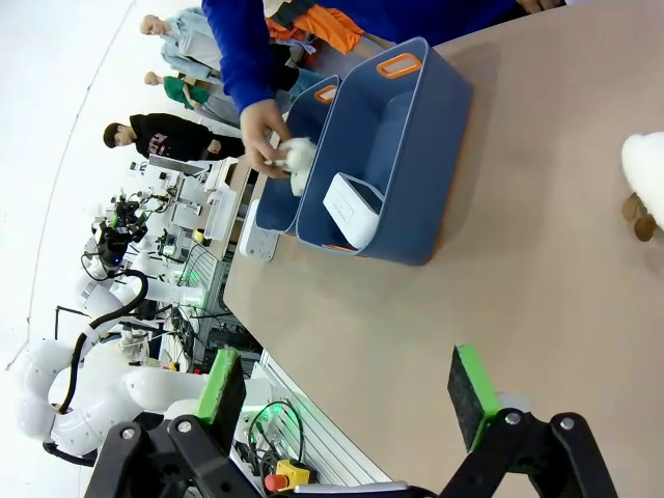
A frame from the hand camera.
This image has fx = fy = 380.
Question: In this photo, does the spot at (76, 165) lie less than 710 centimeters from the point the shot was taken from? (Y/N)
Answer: Y.

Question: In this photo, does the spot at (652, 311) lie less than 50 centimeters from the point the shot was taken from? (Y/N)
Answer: Y.

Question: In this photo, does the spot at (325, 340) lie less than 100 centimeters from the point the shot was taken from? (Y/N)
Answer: Y.

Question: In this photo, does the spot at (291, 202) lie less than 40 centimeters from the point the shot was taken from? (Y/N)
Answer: N.

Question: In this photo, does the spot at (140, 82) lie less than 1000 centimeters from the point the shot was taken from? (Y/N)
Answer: Y.

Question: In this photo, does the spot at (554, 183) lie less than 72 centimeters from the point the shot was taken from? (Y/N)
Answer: Y.

